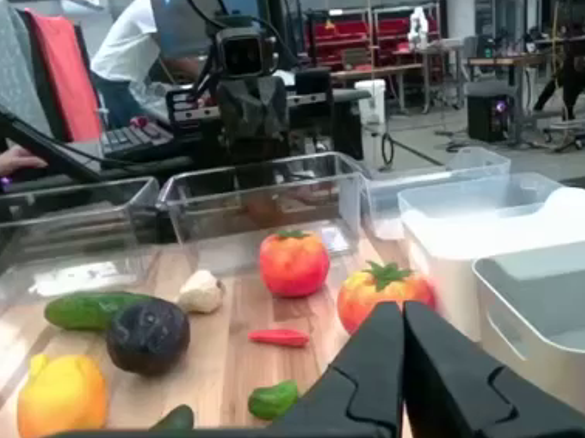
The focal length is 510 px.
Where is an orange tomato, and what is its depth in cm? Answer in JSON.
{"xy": [383, 284], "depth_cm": 39.5}
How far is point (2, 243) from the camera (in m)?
0.59
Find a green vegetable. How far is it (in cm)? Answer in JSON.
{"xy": [273, 400], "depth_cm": 34.2}
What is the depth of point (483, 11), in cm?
478.7
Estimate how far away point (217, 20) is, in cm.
58.1
